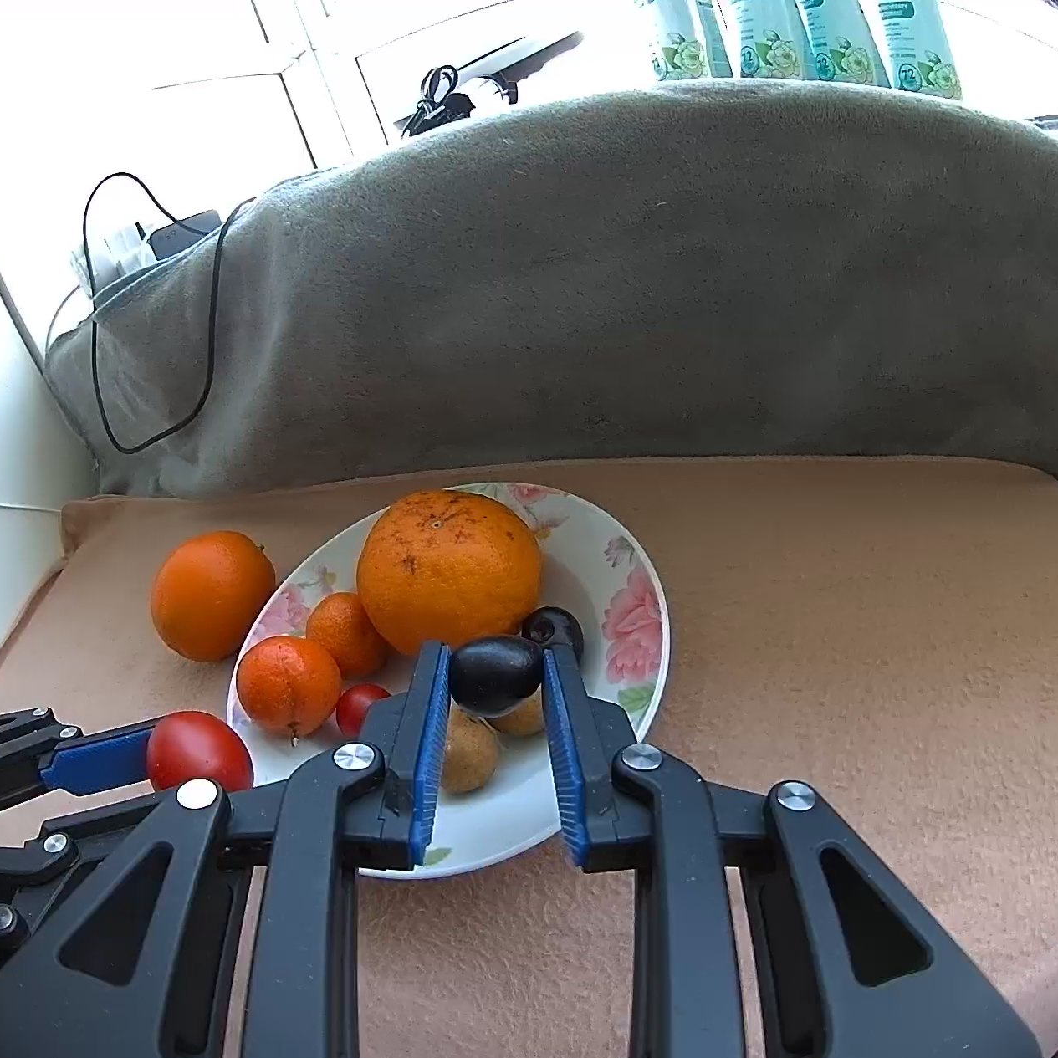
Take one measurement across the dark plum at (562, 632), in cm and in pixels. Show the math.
True size ≈ 2.2 cm
Endpoints: (528, 616), (584, 643)
Size in pixels = √((584 - 528)² + (643 - 616)²) = 62 px
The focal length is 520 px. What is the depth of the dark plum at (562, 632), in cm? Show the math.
Distance from the camera = focal length × true size / size in pixels = 520 × 2.2 / 62 = 18.5 cm
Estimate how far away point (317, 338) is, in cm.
23.3
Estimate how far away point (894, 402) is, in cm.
17.9
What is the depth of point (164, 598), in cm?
22.7
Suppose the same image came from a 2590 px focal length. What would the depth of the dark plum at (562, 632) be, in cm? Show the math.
Distance from the camera = focal length × true size / size in pixels = 2590 × 2.2 / 62 = 91.9 cm
